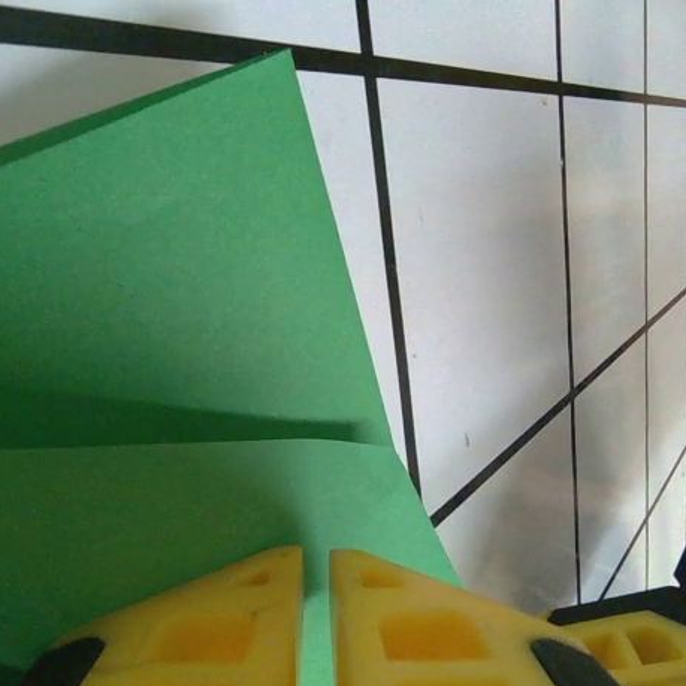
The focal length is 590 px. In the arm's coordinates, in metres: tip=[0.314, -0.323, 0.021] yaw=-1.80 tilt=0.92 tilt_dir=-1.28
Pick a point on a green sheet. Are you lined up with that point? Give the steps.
Green sheet: pixel (99, 344)
Where the gripper would land if lowered straight down: (267, 560)
Gap right in the image ≈ -0.034 m
Gap up in the image ≈ 0.037 m
Image right, in the arm's axes = (cos(yaw), sin(yaw)) = (cos(-1.80), sin(-1.80)) = (-0.227, -0.974)
Image up, in the arm's axes = (-sin(yaw), cos(yaw)) = (0.974, -0.227)
Move = gap right * image right + gap up * image up = -0.034 * (-0.227, -0.974) + 0.037 * (0.974, -0.227) = (0.044, 0.025) m
New position = tip + move = (0.314, -0.323) + (0.044, 0.025) = (0.358, -0.298) m
Length of the move = sqrt(0.044^2 + 0.025^2) = 0.051 m
Lined up (within 0.02 m)? 0.051 >= 0.02, so no
